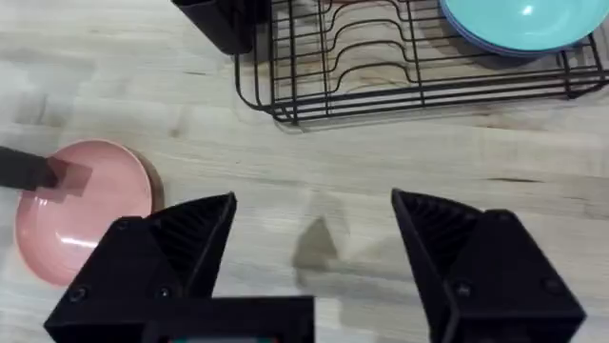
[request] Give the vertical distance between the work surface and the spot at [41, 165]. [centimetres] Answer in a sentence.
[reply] Its height is 3.7 cm.
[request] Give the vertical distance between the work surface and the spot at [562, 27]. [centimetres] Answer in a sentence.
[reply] Its height is 4.4 cm.
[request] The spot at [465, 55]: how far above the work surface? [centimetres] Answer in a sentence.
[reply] Its height is 0.0 cm.
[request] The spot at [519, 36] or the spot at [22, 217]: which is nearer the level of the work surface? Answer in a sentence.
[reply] It's the spot at [22, 217].
